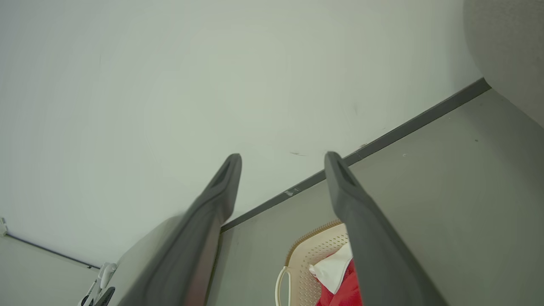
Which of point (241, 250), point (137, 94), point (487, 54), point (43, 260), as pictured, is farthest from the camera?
point (43, 260)

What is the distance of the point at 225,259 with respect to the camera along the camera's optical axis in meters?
1.060

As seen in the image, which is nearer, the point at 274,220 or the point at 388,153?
the point at 388,153

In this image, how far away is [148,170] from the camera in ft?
2.871

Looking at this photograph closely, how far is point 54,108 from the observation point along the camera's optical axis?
663mm

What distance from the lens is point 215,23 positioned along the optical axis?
18.17 inches

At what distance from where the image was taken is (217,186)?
0.085 meters

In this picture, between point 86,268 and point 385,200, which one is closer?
point 385,200

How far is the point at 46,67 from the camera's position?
55.9cm

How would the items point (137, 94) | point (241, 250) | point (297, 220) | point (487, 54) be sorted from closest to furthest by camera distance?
point (487, 54) < point (137, 94) < point (297, 220) < point (241, 250)

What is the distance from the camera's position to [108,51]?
1.715ft

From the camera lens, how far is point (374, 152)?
2.273ft

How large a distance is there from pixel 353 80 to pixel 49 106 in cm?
95.7

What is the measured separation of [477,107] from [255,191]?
2.577 ft

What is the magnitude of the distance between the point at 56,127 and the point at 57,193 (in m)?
0.673

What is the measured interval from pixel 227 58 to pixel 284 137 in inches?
11.58

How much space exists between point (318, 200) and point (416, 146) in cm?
36.4

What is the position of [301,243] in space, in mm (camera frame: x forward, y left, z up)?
(531, -75, -237)

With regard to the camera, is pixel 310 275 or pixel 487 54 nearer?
pixel 487 54

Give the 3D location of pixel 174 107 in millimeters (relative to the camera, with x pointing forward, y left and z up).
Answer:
(638, 301, 134)

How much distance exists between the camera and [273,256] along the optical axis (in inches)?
31.72

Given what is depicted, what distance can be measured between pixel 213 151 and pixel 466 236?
726mm

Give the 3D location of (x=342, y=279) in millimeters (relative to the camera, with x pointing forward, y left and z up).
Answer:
(453, -154, -285)
